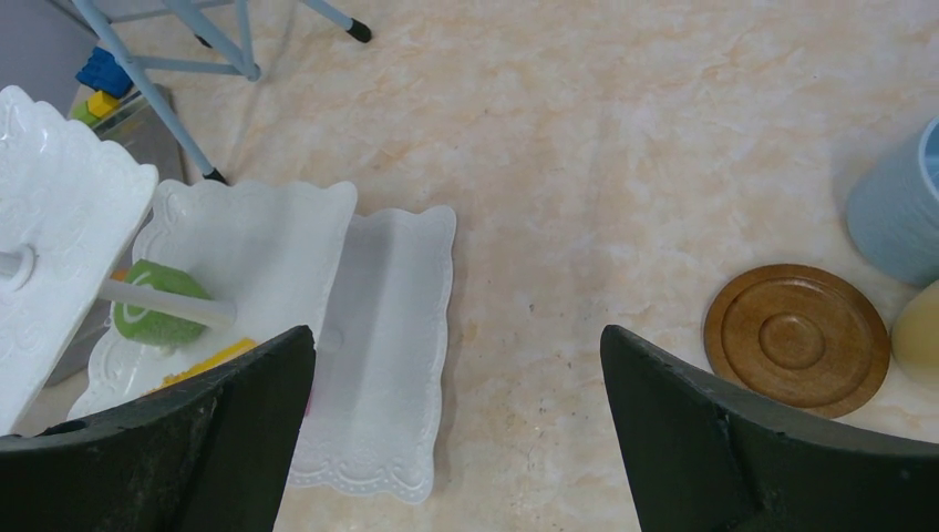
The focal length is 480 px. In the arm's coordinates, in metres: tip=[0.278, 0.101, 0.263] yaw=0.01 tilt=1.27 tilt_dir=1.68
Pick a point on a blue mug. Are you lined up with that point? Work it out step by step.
Blue mug: pixel (895, 196)
Going straight down, the gripper lands at: (562, 410)
Offset right in the picture ~ 0.224 m
Offset up in the picture ~ 0.116 m
Picture right, in the arm's axes = (cos(yaw), sin(yaw)) = (cos(0.01), sin(0.01)) = (1.000, 0.010)
Picture up, in the arm's axes = (-sin(yaw), cos(yaw)) = (-0.010, 1.000)
Move = offset right * picture right + offset up * picture up = 0.224 * (1.000, 0.010) + 0.116 * (-0.010, 1.000) = (0.223, 0.118) m
Target = tip + move = (0.278, 0.101) + (0.223, 0.118) = (0.501, 0.219) m
Length of the move = sqrt(0.223**2 + 0.118**2) = 0.252 m
Lined up (within 0.02 m)? 0.252 >= 0.02, so no
